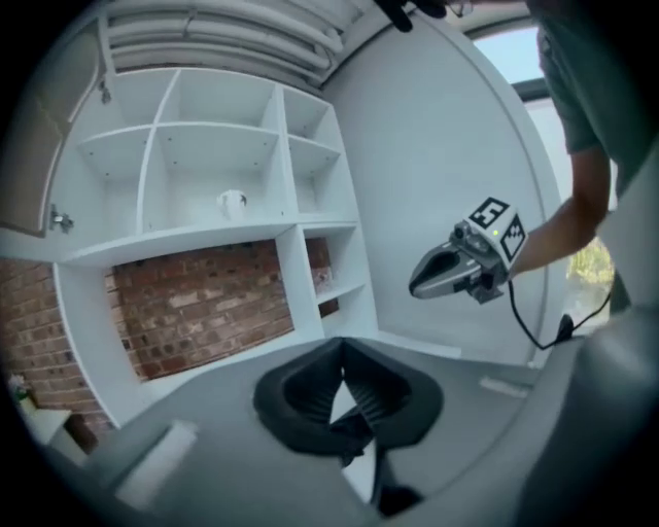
From the camera, how far is the surface at (305,281)? Report lengths in cm. Number only.
49.0
What's the distance between the surface at (363,308) and the surface at (241,220)? Report lengths in cm. Number only.
59.7
Work out how far the surface at (241,220) is from the camera's viewpoint. Report lengths in cm. Number only.
35.6
I need to know which of the surface at (449,264) and the surface at (366,239) is farther from the camera.
surface at (366,239)
